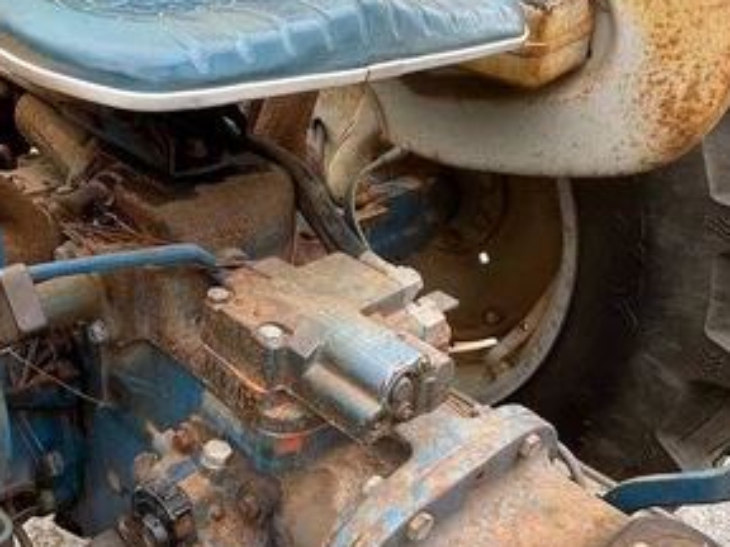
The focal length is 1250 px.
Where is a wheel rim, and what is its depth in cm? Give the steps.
Location: (505, 277)
Opposite edges: (490, 403), (515, 178)
Size in the image = sqrt((515 - 490)^2 + (403 - 178)^2) = 226 px
Physical size ≈ 27.8 cm
Distance = focal length * physical size / size in the image = 1250 * 27.8 / 226 = 153.8 cm
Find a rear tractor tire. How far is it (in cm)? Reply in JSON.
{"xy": [665, 264], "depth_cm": 130.8}
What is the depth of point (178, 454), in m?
0.971
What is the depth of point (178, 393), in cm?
101.6
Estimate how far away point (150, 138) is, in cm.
107.6
